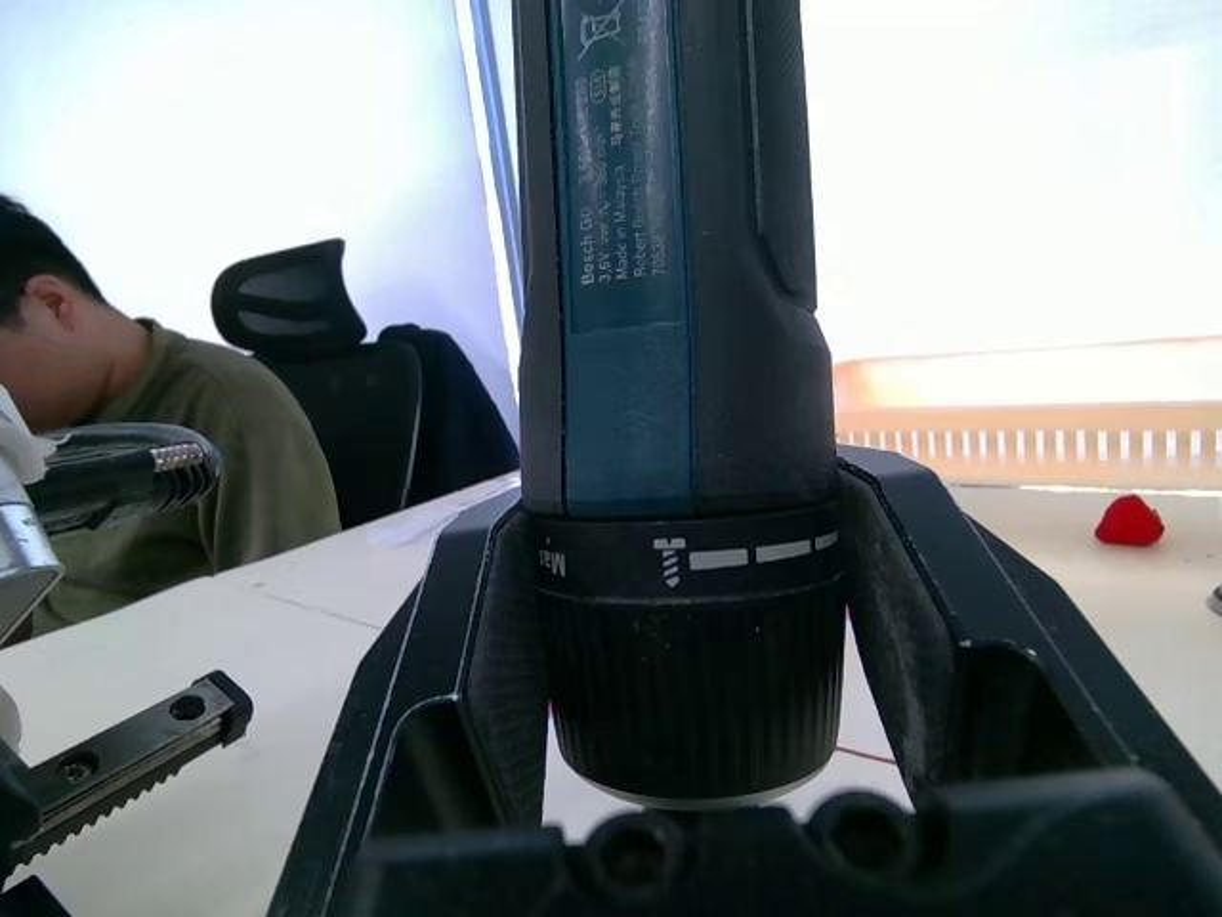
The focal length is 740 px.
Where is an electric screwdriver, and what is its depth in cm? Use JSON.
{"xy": [680, 438], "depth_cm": 7.8}
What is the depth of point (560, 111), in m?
0.082
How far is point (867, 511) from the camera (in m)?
0.078
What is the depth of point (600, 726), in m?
0.084
